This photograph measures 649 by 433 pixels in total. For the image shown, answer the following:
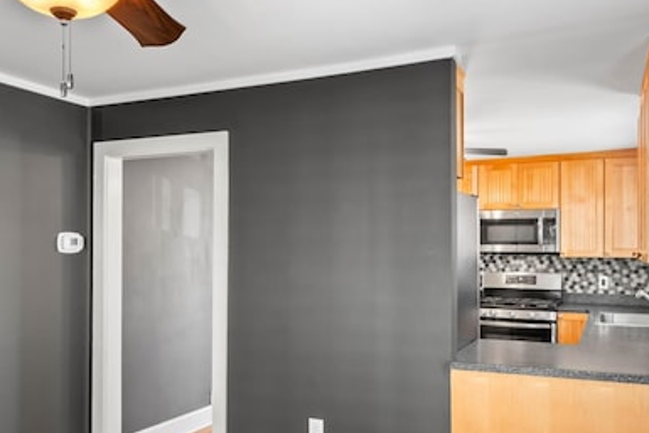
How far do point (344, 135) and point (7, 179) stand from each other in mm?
1851

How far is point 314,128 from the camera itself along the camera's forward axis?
3414mm

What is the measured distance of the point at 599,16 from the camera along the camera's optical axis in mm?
2654

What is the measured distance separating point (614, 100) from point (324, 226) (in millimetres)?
1951

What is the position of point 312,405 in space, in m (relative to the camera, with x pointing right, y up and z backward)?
(-0.06, -0.98, -3.29)

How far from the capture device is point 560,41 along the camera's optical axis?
2946 mm

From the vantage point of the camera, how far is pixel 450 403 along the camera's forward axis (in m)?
2.99

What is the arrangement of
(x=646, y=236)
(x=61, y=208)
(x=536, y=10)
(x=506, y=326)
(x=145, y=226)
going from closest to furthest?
(x=536, y=10) → (x=646, y=236) → (x=61, y=208) → (x=145, y=226) → (x=506, y=326)

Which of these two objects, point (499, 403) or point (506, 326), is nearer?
point (499, 403)

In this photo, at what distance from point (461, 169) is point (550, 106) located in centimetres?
115

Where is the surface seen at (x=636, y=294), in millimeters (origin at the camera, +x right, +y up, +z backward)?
(2884, -724, -5962)

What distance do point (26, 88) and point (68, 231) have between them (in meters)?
0.84

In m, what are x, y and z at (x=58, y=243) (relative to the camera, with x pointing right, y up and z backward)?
(-1.57, -0.16, -3.80)

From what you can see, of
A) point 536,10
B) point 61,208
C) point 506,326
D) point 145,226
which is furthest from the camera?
point 506,326

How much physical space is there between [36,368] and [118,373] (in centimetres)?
52

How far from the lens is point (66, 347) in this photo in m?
3.82

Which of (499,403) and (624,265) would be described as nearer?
(499,403)

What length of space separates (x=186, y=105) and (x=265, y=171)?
0.67 meters

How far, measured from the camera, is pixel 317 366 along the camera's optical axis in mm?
3301

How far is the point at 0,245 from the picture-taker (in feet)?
11.4

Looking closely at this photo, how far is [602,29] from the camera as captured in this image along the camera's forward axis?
9.18 ft

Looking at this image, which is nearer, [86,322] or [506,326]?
[86,322]

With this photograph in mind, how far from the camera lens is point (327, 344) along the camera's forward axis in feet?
10.8
